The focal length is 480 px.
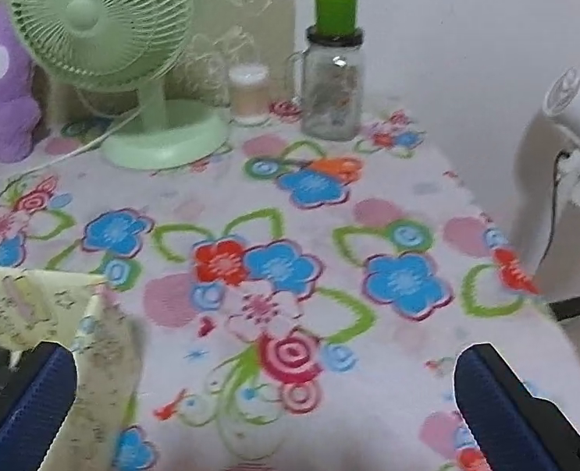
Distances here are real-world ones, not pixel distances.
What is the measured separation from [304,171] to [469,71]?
0.391 meters

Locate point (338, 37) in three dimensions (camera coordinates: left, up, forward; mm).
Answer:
(-60, 235, 538)

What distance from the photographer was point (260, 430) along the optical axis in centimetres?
31.0

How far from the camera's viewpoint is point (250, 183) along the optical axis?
1.778 feet

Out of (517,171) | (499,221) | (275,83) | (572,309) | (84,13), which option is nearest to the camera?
(84,13)

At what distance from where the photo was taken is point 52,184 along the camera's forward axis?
54.7 cm

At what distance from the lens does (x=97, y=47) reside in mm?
431

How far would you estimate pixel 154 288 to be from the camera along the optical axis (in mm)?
413

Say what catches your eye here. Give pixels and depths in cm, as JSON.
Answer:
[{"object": "box", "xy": [65, 459], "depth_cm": 20.9}]

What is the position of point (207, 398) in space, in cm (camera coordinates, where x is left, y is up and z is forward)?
(5.8, -11.7, 32.9)

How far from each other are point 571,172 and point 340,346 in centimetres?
57.8

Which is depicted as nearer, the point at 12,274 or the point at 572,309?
the point at 12,274

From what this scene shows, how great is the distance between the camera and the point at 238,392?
33.4cm

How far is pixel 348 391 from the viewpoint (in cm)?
33.5

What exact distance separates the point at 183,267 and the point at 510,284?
1.003 feet

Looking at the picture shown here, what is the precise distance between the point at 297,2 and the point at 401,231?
0.380 metres

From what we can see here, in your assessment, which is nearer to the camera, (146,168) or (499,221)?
(146,168)

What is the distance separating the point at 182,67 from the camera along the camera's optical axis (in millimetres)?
671
